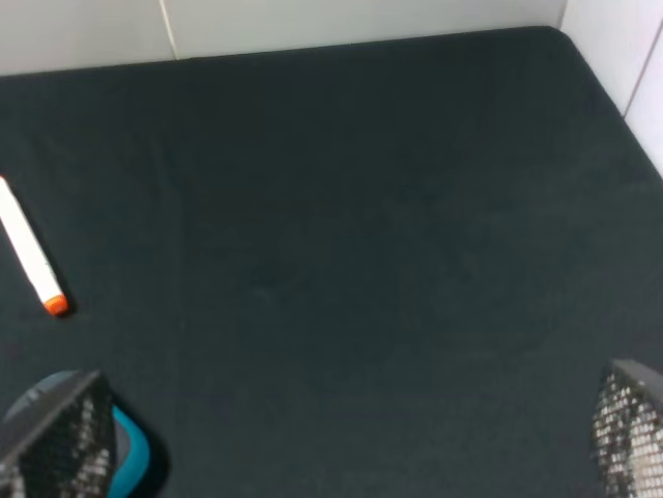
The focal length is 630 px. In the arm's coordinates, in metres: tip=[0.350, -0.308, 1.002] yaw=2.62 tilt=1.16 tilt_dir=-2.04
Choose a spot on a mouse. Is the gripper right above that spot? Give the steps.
Mouse: at (133, 449)
Going straight down, the gripper lands: below the picture
Error right in the picture ≈ -0.130 m
Error up in the picture ≈ 0.105 m
Picture right, in the arm's axes = (cos(yaw), sin(yaw)) = (cos(2.62), sin(2.62)) = (-0.867, 0.498)
Picture up, in the arm's axes = (-sin(yaw), cos(yaw)) = (-0.498, -0.867)
Move = error right × picture right + error up × picture up = -0.130 × (-0.867, 0.498) + 0.105 × (-0.498, -0.867) = (0.060, -0.156) m
New position = tip + move = (0.350, -0.308) + (0.060, -0.156) = (0.410, -0.464) m
Length of the move = √(0.060² + (-0.156)²) = 0.167 m
Lined up (within 0.02 m)? 0.167 ≥ 0.02, so no
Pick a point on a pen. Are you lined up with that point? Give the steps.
Pen: at (30, 252)
Going straight down, the gripper lands: below the picture
Error right in the picture ≈ -0.239 m
Error up in the picture ≈ 0.267 m
Picture right, in the arm's axes = (cos(yaw), sin(yaw)) = (cos(2.62), sin(2.62)) = (-0.867, 0.498)
Picture up, in the arm's axes = (-sin(yaw), cos(yaw)) = (-0.498, -0.867)
Move = error right × picture right + error up × picture up = -0.239 × (-0.867, 0.498) + 0.267 × (-0.498, -0.867) = (0.074, -0.351) m
New position = tip + move = (0.350, -0.308) + (0.074, -0.351) = (0.424, -0.659) m
Length of the move = √(0.074² + (-0.351)²) = 0.359 m
Lined up (within 0.02 m)? 0.359 ≥ 0.02, so no
